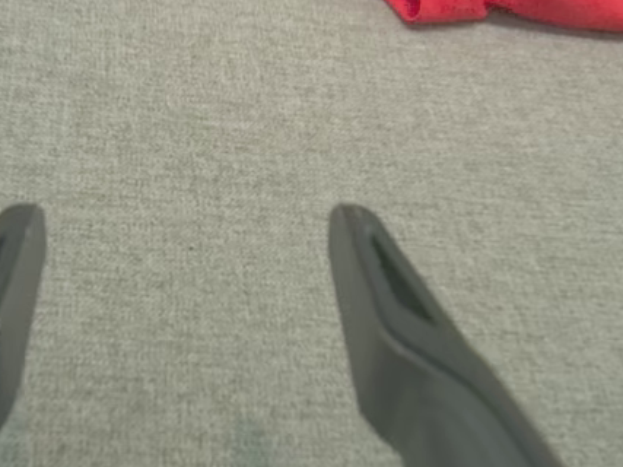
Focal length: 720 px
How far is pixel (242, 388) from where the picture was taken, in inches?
5.7
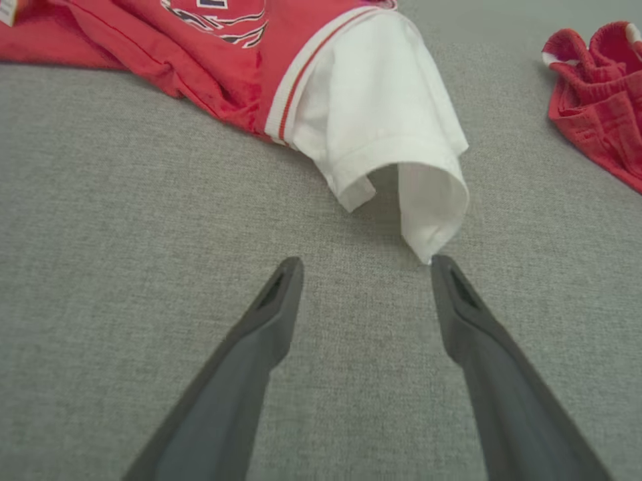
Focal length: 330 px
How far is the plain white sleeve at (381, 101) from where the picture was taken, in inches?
5.0
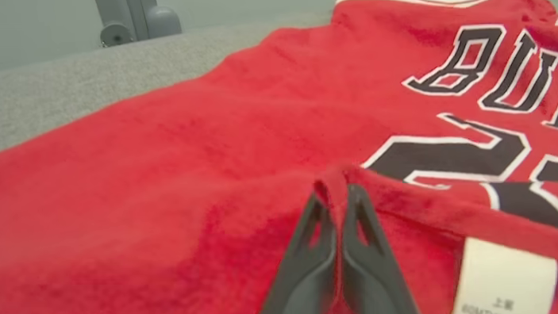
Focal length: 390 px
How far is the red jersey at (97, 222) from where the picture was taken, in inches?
5.0
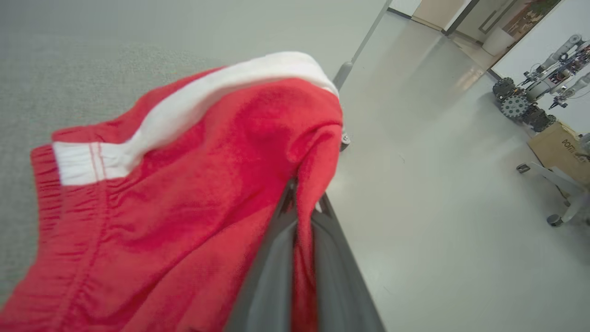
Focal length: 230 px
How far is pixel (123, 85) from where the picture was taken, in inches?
7.6
